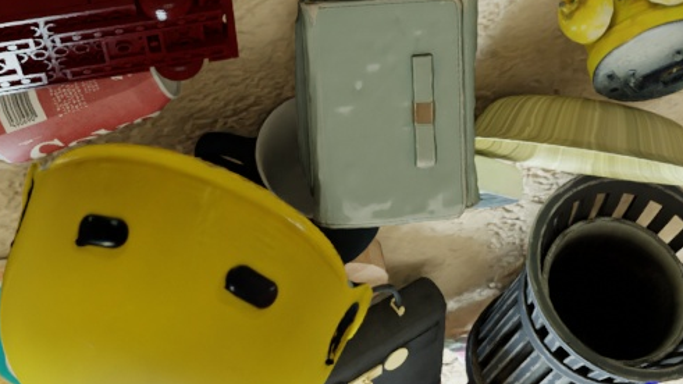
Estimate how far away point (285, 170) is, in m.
0.730
